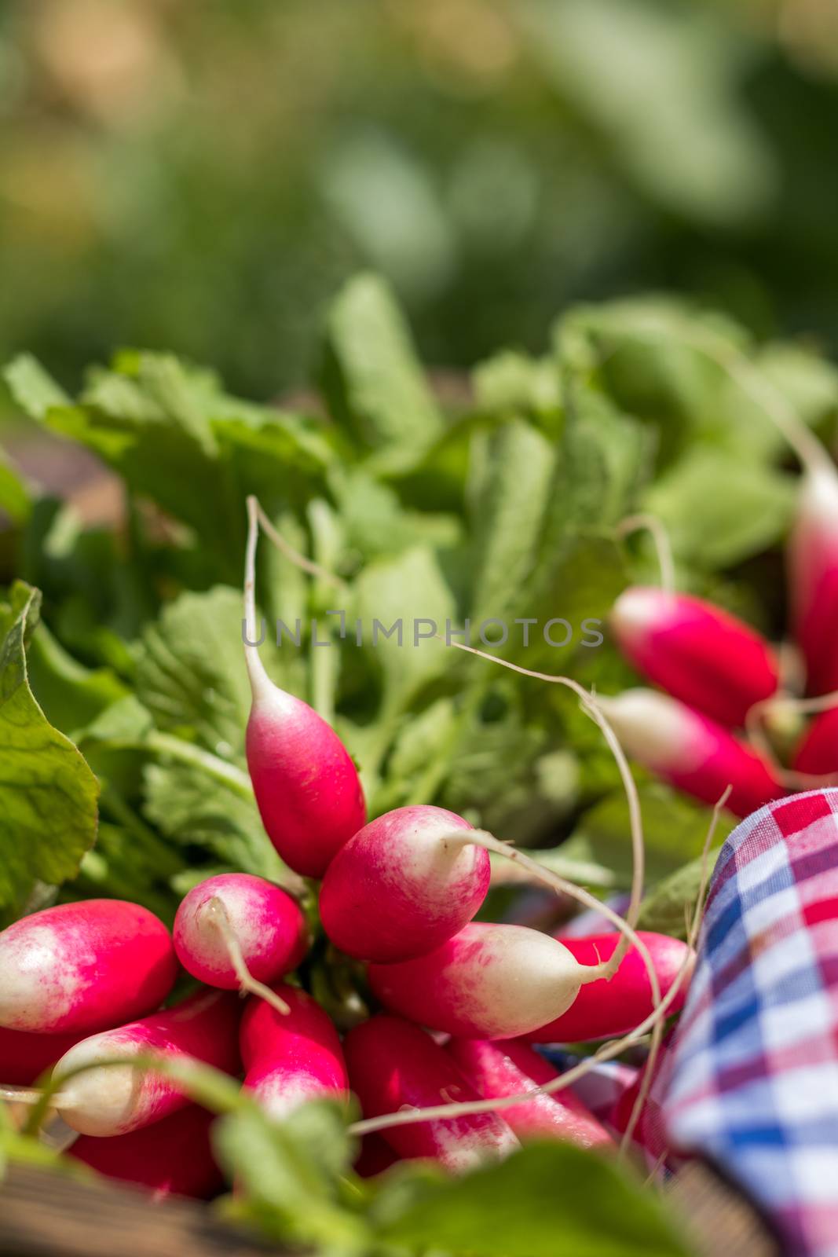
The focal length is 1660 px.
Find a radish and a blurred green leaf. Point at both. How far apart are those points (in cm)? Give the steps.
Radish: pixel (297, 758), depth ≈ 33.0 cm
Blurred green leaf: pixel (509, 521), depth ≈ 44.0 cm
Offset in the image plane ≈ 7.3 cm
Depth offset = 44.0 - 33.0 = 11.0 cm
Distance = sqrt(offset in the image plane^2 + depth offset^2) = sqrt(7.3^2 + 11.0^2) = 13.2 cm
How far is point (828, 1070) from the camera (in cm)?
28.5
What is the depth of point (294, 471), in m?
0.44
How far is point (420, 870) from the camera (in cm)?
31.1
